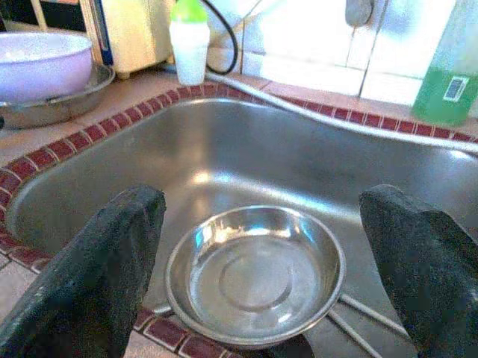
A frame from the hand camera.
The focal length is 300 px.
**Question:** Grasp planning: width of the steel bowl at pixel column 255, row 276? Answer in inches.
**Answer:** 6.3

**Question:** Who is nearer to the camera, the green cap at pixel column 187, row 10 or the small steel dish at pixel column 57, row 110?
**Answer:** small steel dish

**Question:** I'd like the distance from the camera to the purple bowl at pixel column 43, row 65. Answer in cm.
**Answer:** 28.9

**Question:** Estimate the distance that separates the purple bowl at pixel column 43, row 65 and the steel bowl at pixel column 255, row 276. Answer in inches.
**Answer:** 11.5

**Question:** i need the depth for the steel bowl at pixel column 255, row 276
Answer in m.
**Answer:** 0.293

